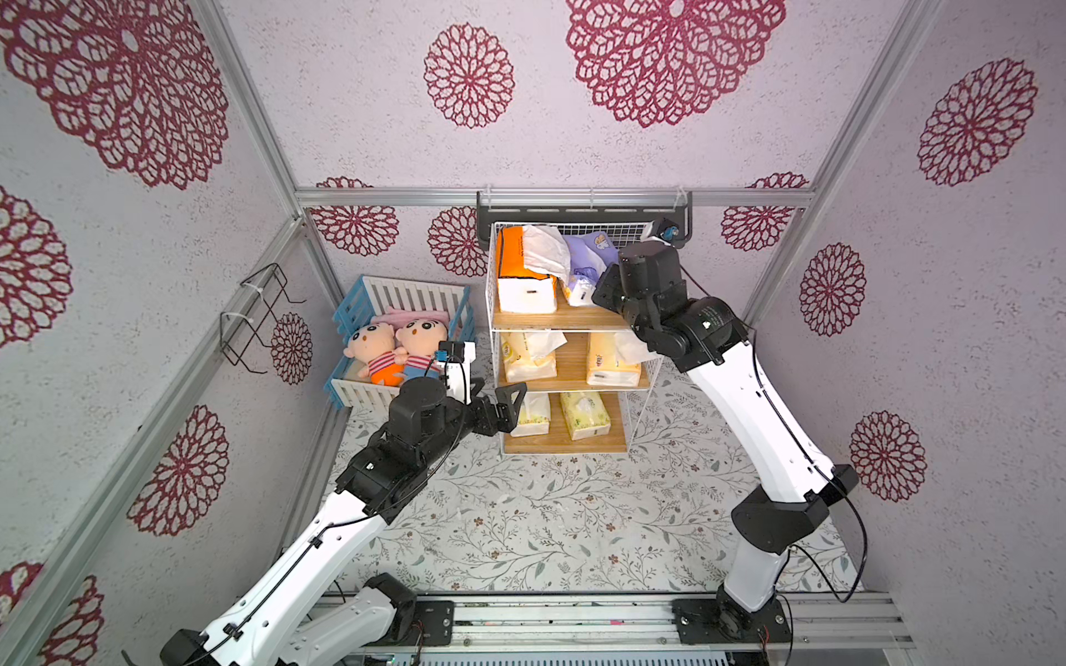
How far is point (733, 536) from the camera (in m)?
0.862
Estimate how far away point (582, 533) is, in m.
0.864
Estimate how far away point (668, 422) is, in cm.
103.7
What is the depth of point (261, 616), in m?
0.400
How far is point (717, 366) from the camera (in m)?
0.454
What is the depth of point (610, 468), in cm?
95.9
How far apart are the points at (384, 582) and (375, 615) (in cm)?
7.3
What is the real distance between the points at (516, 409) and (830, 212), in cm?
87.4
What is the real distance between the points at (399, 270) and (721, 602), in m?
1.038
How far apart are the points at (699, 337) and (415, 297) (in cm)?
81.6
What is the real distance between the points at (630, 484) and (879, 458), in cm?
48.3
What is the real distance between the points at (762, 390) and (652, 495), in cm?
52.8
